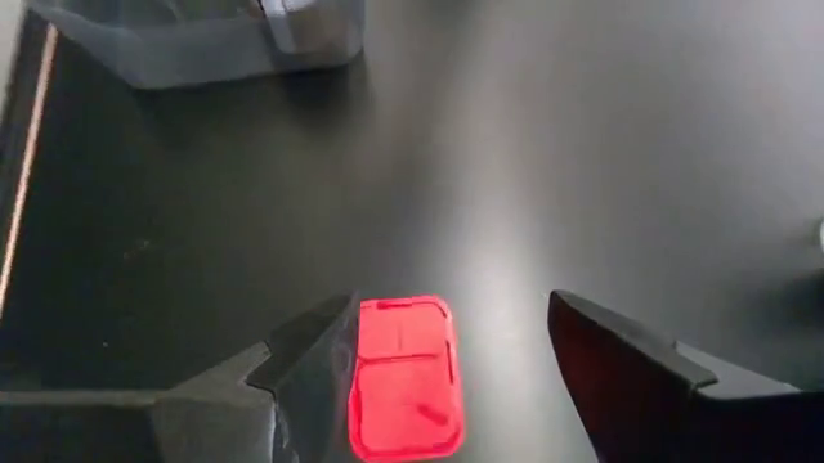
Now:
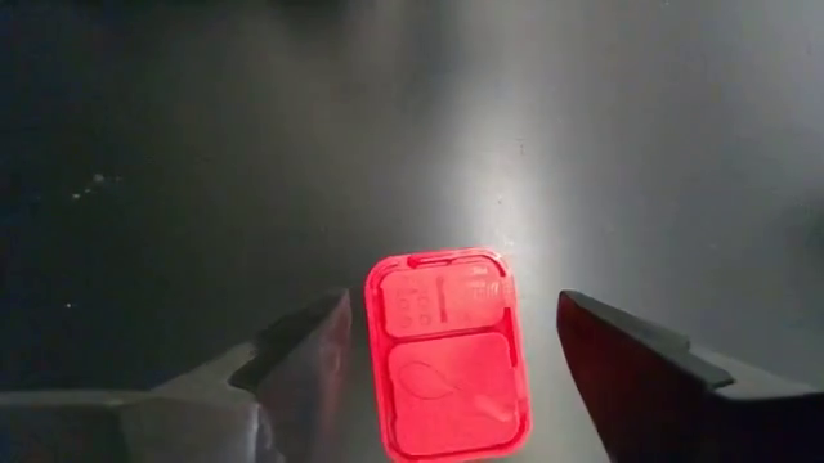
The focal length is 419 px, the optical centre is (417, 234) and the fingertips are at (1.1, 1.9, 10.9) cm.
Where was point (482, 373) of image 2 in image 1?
[427, 389]
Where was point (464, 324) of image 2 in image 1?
[415, 352]
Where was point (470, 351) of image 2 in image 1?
[420, 372]
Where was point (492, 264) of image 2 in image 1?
[438, 309]
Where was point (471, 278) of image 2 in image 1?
[422, 318]
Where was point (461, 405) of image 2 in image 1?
[411, 414]
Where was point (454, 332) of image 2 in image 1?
[408, 357]
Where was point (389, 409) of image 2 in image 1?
[357, 415]
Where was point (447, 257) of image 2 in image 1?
[405, 303]
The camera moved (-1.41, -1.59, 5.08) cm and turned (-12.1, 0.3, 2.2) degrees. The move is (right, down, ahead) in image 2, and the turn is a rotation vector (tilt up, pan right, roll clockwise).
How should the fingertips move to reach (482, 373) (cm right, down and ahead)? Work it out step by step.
Match in image 1: (427, 389)
Lens distortion: small
With the camera's turn undone = (427, 389) rotated by (12.1, -0.3, -2.2) degrees = (428, 294)
Disparity in y = 294 - 373 = -79 px
Pixels from centre = 294 - 234 = 60 px
Depth = (focal length * move down - pixels from centre * move ahead) / disparity = (419 * (-1.59) - 60 * 5.08) / (-79) = (-666.21 - 304.8) / (-79) = -971.01 / (-79) = 12.3 cm
Right of the camera = (x - centre x) * depth / focal length = (482 - 417) * 12.3 / 419 = 1.9 cm
Down from the camera = (y - centre y) * depth / focal length = (373 - 234) * 12.3 / 419 = 4.1 cm
From the fingertips = (right, down, depth) - fingertips = (1.9, 4.1, 12.3) - (1.1, 1.9, 10.9) = (0.8, 2.2, 1.4) cm
Between the fingers? no
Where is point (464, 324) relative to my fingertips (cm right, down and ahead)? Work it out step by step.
Match in image 1: (415, 352)
Lens distortion: small
With the camera's turn undone = (415, 352) rotated by (12.1, -0.3, -2.2) degrees = (416, 261)
Disparity in y = 261 - 324 = -63 px
Pixels from centre = 261 - 234 = 27 px
Depth = (focal length * move down - pixels from centre * move ahead) / disparity = (419 * (-1.59) - 27 * 5.08) / (-63) = (-666.21 - 137.16) / (-63) = -803.37 / (-63) = 12.8 cm
Right of the camera = (x - centre x) * depth / focal length = (464 - 417) * 12.8 / 419 = 1.4 cm
Down from the camera = (y - centre y) * depth / focal length = (324 - 234) * 12.8 / 419 = 2.7 cm
From the fingertips = (right, down, depth) - fingertips = (1.4, 2.7, 12.8) - (1.1, 1.9, 10.9) = (0.3, 0.8, 1.9) cm
Between the fingers? maybe
